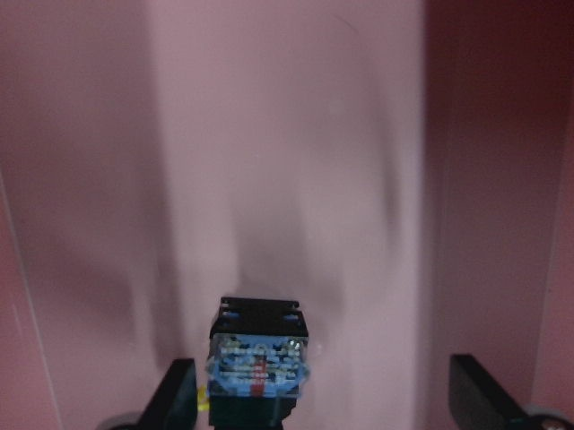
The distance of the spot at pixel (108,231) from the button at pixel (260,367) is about 74mm.
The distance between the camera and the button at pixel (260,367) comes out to 144mm.
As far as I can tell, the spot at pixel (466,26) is 148mm from the camera.
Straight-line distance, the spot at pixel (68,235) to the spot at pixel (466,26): 163mm.
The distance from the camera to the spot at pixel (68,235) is 153mm.
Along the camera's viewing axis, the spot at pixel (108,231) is 154mm out.
